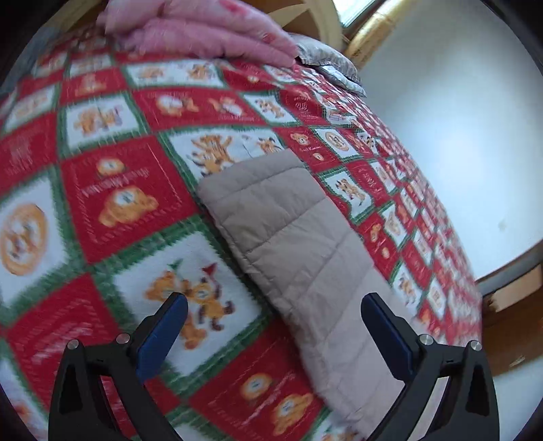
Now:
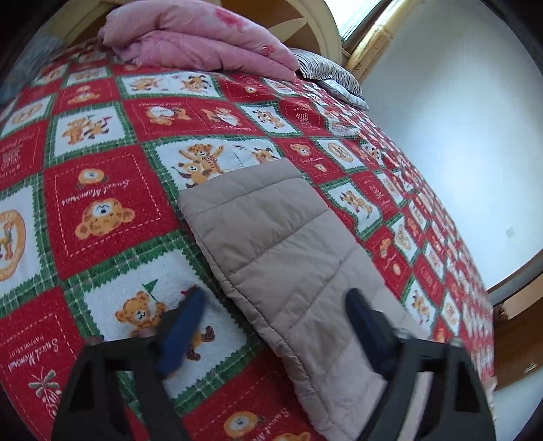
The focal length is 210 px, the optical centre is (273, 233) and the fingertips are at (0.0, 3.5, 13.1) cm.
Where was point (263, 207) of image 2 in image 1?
[272, 194]
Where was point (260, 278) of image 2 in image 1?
[273, 256]
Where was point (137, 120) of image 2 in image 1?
[149, 111]
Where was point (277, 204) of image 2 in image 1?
[284, 191]
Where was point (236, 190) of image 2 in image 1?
[249, 178]
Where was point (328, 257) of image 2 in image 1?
[326, 240]
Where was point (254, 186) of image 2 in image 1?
[263, 174]
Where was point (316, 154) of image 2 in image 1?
[314, 143]
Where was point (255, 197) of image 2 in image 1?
[265, 185]
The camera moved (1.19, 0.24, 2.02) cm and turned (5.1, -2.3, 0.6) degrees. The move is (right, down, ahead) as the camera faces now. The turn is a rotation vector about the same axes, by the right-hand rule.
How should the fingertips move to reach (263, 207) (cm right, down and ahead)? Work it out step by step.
Match in image 1: (272, 194)
Lens distortion: small
With the camera's turn undone = (272, 194) rotated by (-5.1, 2.3, -0.6) degrees = (280, 213)
Parallax in x = 280 − 263 = 17 px
Pixels from centre = 280 − 273 = 7 px
Depth = (focal length × move right − pixels from centre × move ahead) / parallax = (210 × 1.19 − 7 × 2.02) / 17 = (249.9 − 14.14) / 17 = 235.76 / 17 = 13.9 cm
Right of the camera = (x − centre x) × depth / focal length = (263 − 273) × 13.9 / 210 = -0.7 cm
Down from the camera = (y − centre y) × depth / focal length = (207 − 233) × 13.9 / 210 = -1.7 cm
From the fingertips = (right, down, depth) − fingertips = (-0.7, -1.7, 13.9) − (0.0, 3.5, 13.1) = (-0.7, -5.2, 0.8) cm
Between the fingers? no
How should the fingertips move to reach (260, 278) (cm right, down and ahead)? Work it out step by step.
Match in image 1: (273, 256)
Lens distortion: small
With the camera's turn undone = (273, 256) rotated by (-5.1, 2.3, -0.6) degrees = (282, 275)
Parallax in x = 282 − 260 = 22 px
Pixels from centre = 282 − 273 = 9 px
Depth = (focal length × move right − pixels from centre × move ahead) / parallax = (210 × 1.19 − 9 × 2.02) / 22 = (249.9 − 18.18) / 22 = 231.72 / 22 = 10.5 cm
Right of the camera = (x − centre x) × depth / focal length = (260 − 273) × 10.5 / 210 = -0.7 cm
Down from the camera = (y − centre y) × depth / focal length = (278 − 233) × 10.5 / 210 = 2.2 cm
From the fingertips = (right, down, depth) − fingertips = (-0.7, 2.2, 10.5) − (0.0, 3.5, 13.1) = (-0.7, -1.3, -2.6) cm
Between the fingers? maybe
